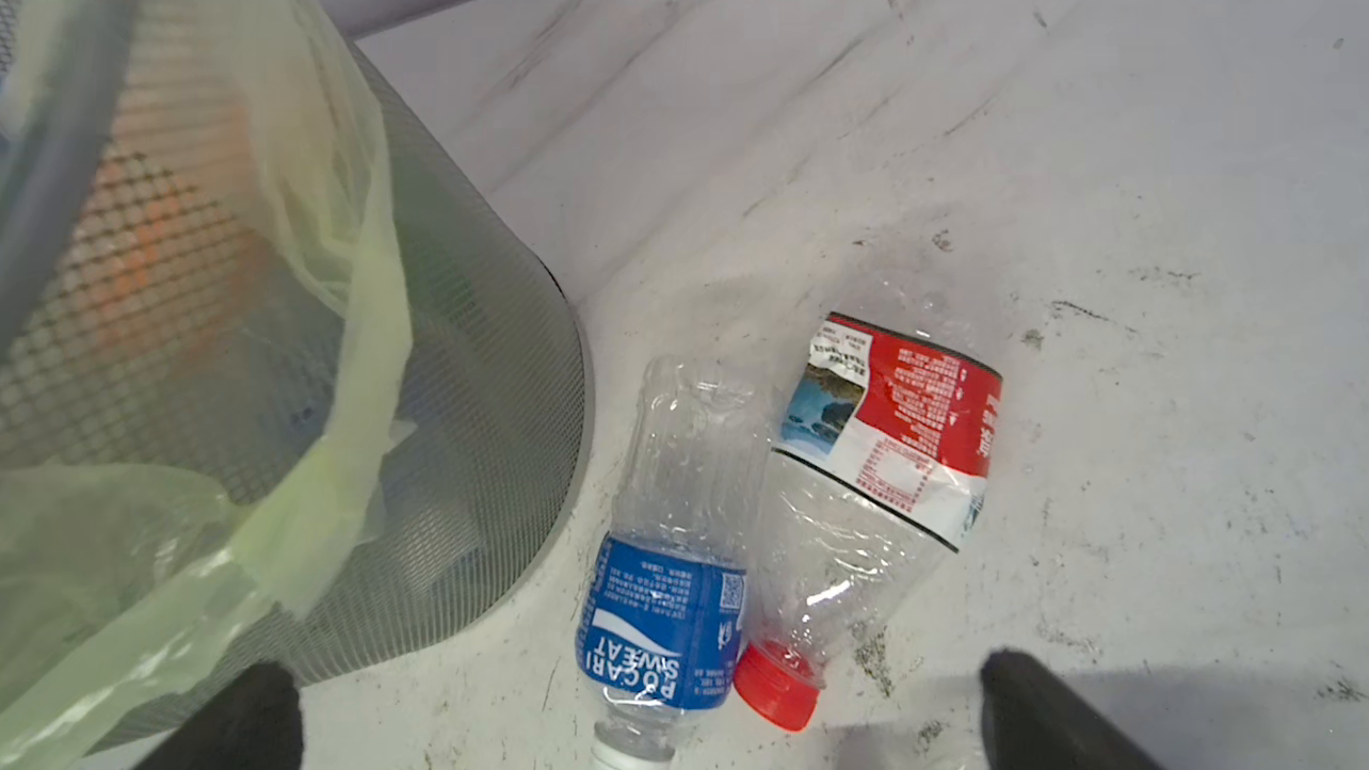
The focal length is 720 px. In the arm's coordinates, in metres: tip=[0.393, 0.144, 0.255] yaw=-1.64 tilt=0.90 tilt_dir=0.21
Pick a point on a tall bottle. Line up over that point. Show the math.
Tall bottle: at (659, 629)
Where the gripper would land: (812, 634)
Offset right in the image: about -0.050 m
Offset up in the image: about 0.003 m
Image right, in the arm's axes = (cos(yaw), sin(yaw)) = (cos(-1.64), sin(-1.64)) = (-0.069, -0.998)
Image up, in the arm's axes = (-sin(yaw), cos(yaw)) = (0.998, -0.069)
Move = offset right * image right + offset up * image up = -0.050 * (-0.069, -0.998) + 0.003 * (0.998, -0.069) = (0.006, 0.050) m
Target = tip + move = (0.393, 0.144) + (0.006, 0.050) = (0.399, 0.194) m
Length of the move = sqrt(0.006^2 + 0.050^2) = 0.050 m
Lined up before moving (within 0.02 m)? 0.050 >= 0.02, so no
